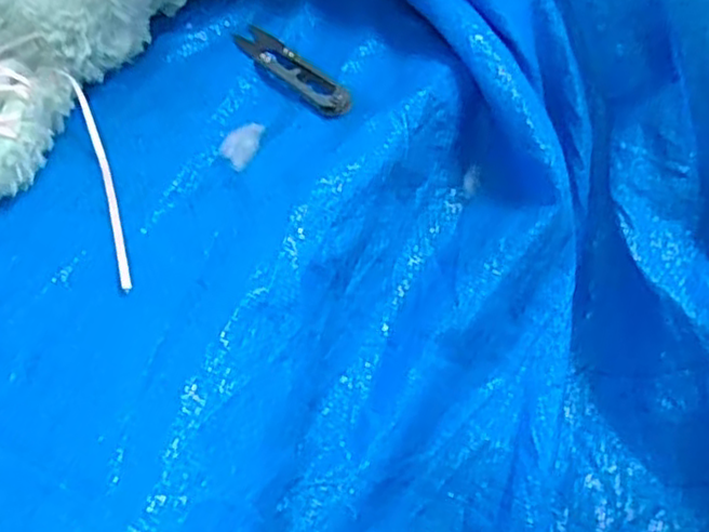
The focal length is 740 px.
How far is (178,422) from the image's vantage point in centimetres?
26.2

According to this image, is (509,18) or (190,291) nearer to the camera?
(190,291)

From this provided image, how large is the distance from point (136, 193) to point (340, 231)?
0.323 feet

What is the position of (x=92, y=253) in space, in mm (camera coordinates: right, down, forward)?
(-113, -5, 320)

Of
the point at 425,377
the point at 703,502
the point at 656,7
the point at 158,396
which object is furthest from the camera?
the point at 656,7

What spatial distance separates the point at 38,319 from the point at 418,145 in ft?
0.65

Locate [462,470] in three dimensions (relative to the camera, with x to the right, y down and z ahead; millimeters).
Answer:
(56, 106, 383)

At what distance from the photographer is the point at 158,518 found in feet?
0.80

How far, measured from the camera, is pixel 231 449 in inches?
10.59

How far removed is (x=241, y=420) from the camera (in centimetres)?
27.6

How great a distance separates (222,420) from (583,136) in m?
0.29

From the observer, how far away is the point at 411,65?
40.4 centimetres

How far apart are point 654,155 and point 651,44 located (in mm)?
68

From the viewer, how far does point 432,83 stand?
38.9 cm

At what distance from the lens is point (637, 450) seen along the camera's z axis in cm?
43.8

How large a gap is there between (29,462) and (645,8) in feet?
1.37

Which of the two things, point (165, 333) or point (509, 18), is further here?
point (509, 18)

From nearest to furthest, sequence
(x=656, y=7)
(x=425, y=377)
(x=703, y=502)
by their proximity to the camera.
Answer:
1. (x=425, y=377)
2. (x=703, y=502)
3. (x=656, y=7)

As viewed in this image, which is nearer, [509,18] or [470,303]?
[470,303]

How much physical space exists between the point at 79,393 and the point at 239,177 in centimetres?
12.2

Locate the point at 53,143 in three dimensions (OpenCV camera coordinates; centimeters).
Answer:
(-15.2, -6.2, 37.3)

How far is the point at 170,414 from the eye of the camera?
10.37 inches

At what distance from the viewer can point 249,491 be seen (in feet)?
0.89
